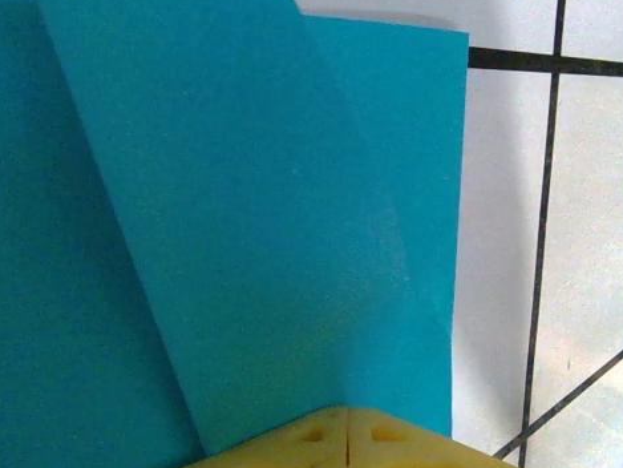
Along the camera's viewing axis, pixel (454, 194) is 101 mm out.
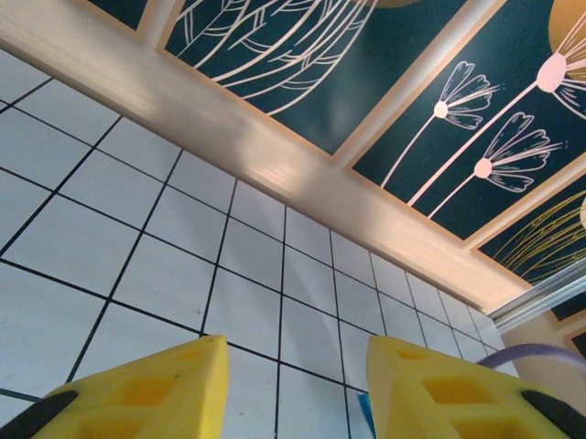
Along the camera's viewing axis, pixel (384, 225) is 719 mm out.
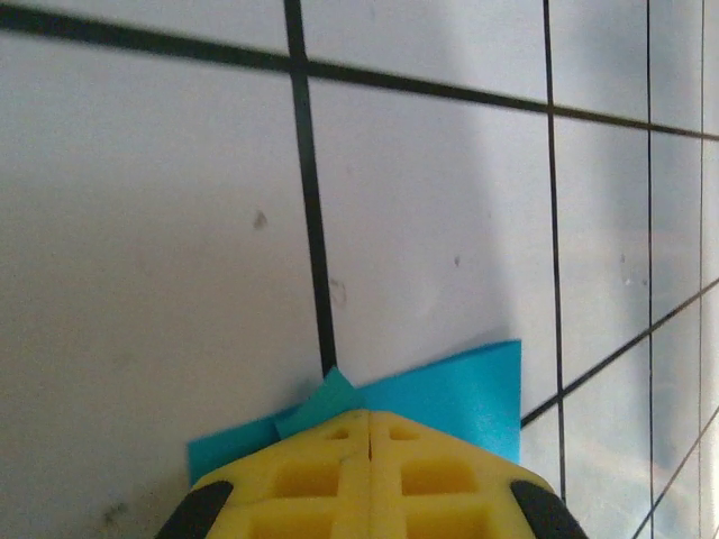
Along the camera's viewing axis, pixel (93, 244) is 62 mm out.
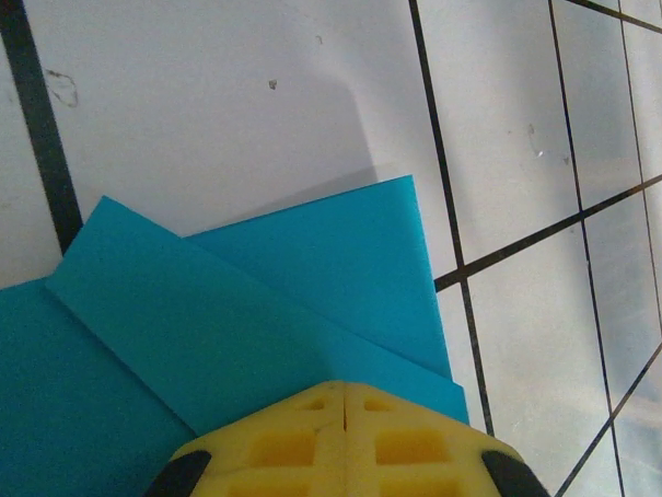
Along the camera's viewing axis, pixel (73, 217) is 68 mm out.
